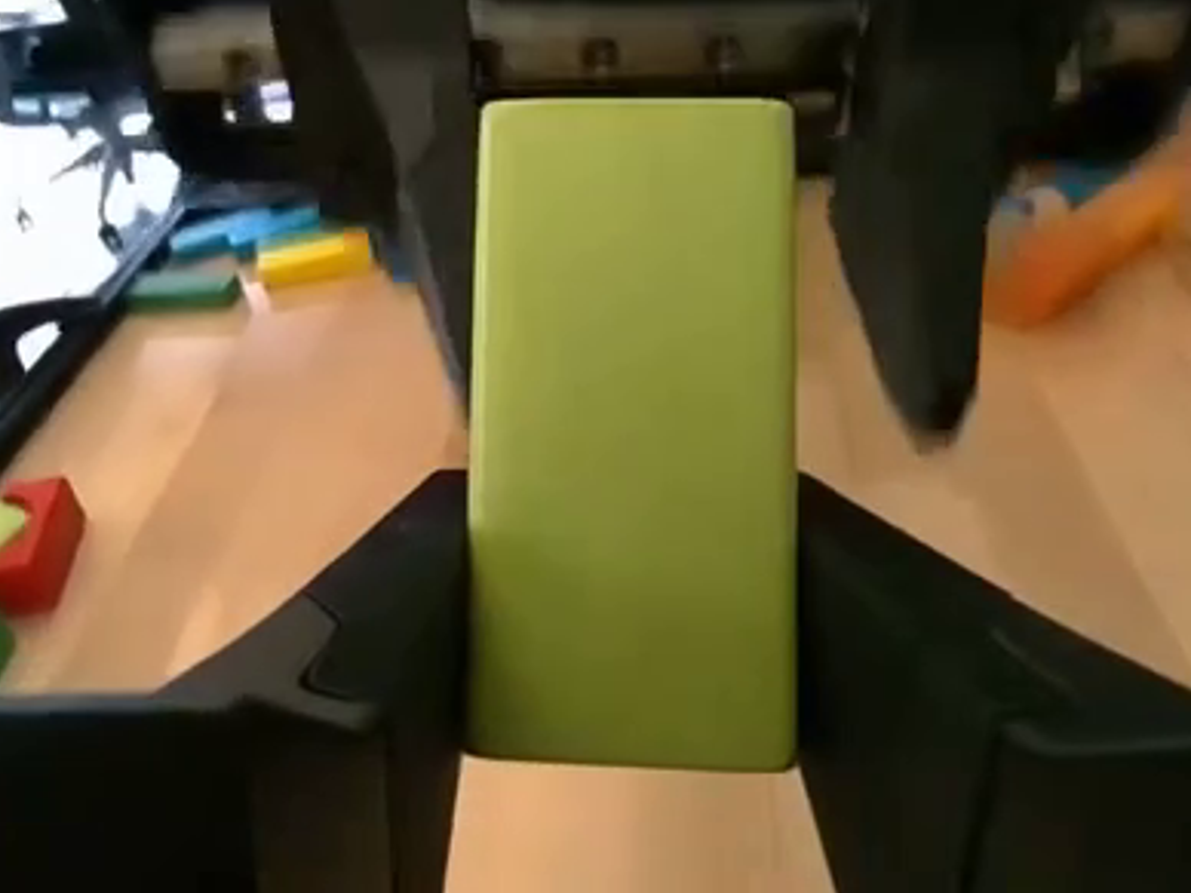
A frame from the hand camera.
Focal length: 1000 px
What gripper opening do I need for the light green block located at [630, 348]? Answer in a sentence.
To fit around the light green block located at [630, 348], the fingers should spread 2.8 centimetres.

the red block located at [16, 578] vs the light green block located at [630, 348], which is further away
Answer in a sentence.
In this photo, of the red block located at [16, 578] and the light green block located at [630, 348], the more distant one is the red block.

